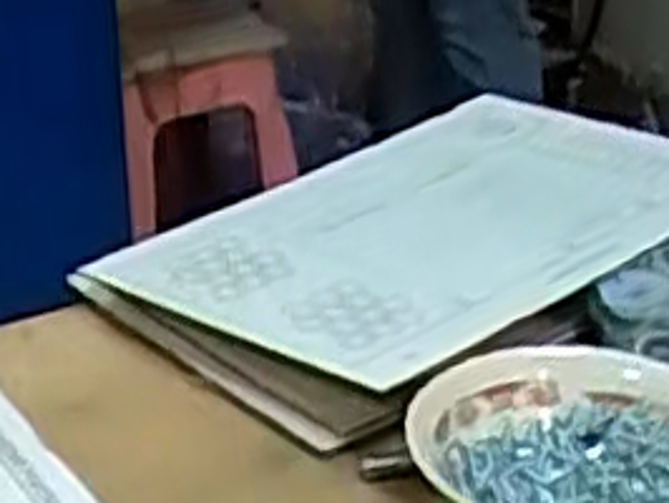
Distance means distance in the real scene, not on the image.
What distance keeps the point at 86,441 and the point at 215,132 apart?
155.0 centimetres

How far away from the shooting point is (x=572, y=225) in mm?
929

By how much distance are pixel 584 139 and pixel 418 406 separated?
1.269 feet

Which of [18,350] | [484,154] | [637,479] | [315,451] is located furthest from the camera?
[484,154]

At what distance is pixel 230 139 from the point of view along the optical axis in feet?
7.634

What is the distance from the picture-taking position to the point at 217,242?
866mm

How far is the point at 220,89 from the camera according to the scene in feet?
7.366

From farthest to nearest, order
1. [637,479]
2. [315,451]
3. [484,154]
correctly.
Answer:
[484,154], [315,451], [637,479]

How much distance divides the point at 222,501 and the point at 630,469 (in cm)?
19.0

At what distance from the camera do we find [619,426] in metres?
0.712

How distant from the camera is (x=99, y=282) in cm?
85.1

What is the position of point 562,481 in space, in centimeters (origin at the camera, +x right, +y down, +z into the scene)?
(10.2, 10.4, 69.7)

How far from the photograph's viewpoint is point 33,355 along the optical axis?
837 millimetres

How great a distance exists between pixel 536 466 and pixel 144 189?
166.0 cm

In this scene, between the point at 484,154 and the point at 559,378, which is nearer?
the point at 559,378

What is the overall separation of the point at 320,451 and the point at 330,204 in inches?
9.00

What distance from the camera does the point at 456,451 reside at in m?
0.687

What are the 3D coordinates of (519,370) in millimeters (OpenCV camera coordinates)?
(88, 57, 737)

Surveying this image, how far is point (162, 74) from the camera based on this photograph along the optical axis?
2175mm

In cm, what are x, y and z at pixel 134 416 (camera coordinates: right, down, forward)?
(-10.5, 8.7, 78.9)

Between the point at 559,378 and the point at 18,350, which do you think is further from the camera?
the point at 18,350

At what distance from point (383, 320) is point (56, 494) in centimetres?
23.5

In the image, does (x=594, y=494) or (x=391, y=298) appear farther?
(x=391, y=298)
